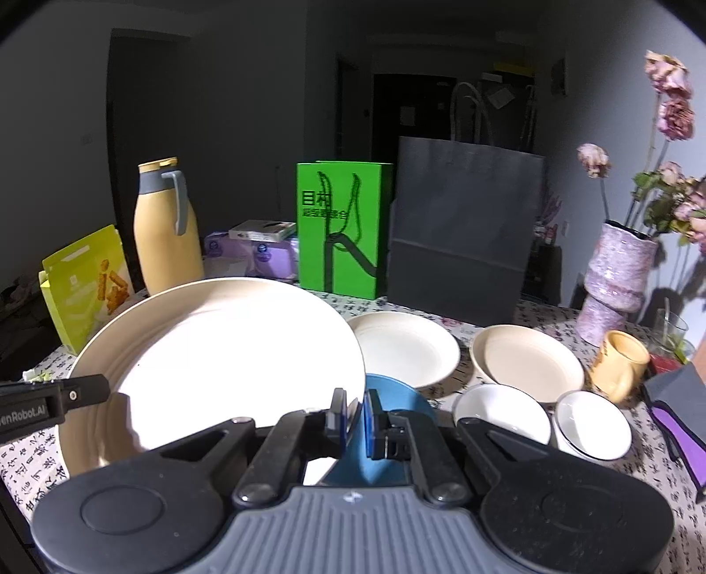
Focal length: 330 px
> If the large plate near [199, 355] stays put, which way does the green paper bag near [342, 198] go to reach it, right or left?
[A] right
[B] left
B
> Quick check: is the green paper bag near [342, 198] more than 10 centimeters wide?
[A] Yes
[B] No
A
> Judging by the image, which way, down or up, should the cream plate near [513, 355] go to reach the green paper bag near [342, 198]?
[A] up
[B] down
A
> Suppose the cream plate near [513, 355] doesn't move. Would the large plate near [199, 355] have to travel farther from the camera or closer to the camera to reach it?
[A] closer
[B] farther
B
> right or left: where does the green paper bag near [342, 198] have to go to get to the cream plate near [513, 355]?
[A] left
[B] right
B
